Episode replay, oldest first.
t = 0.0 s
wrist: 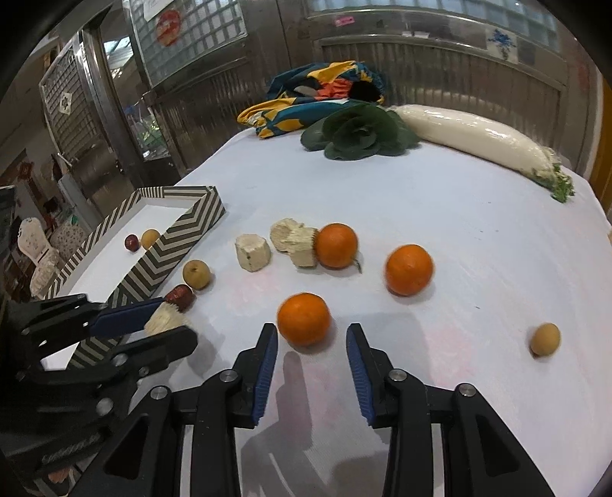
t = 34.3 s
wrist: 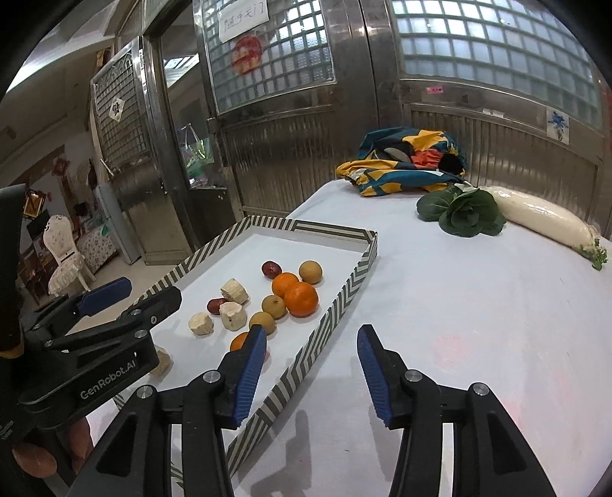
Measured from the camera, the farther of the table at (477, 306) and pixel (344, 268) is pixel (344, 268).
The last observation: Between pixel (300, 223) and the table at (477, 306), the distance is 26.5 centimetres.
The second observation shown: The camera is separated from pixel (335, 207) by 45.6 centimetres.
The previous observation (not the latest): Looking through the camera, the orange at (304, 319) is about 12.5 centimetres away.
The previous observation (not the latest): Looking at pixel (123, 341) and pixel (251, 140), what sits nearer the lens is pixel (123, 341).
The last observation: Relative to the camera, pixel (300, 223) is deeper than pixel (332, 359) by 15.0 centimetres.
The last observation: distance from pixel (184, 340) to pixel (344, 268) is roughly 20.9 centimetres
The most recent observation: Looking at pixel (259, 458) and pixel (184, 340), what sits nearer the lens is pixel (259, 458).
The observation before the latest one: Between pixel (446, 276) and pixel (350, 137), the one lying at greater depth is pixel (350, 137).
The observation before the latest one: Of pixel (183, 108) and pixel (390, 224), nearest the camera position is pixel (390, 224).
